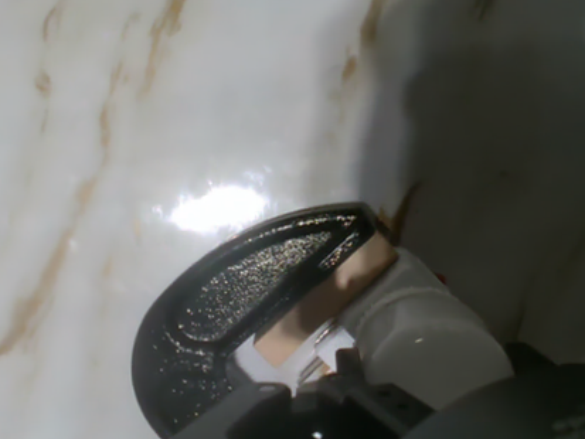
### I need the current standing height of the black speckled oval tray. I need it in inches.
0.7 inches

